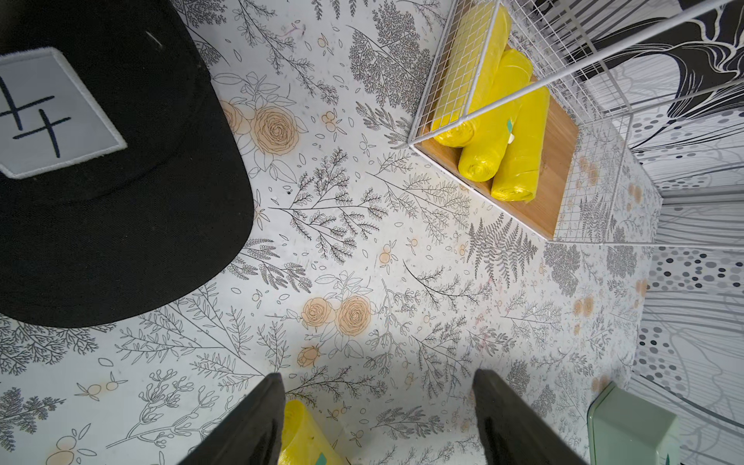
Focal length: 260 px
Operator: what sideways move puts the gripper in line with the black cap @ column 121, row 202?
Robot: 15.8 centimetres to the left
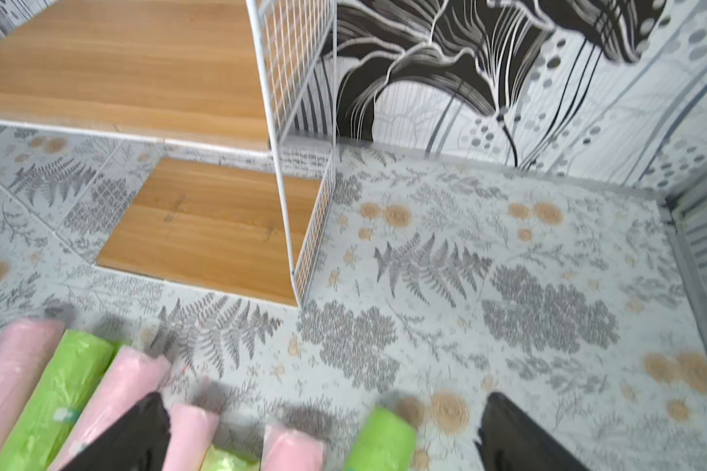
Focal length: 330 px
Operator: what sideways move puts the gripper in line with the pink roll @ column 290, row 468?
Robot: 3.1 centimetres to the left
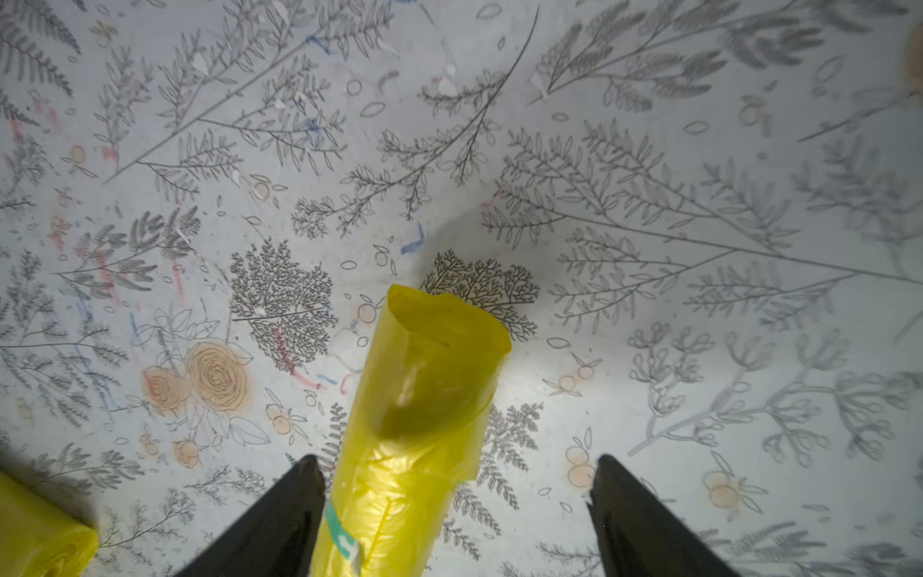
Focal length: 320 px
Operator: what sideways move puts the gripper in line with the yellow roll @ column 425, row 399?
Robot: 1.1 centimetres to the left
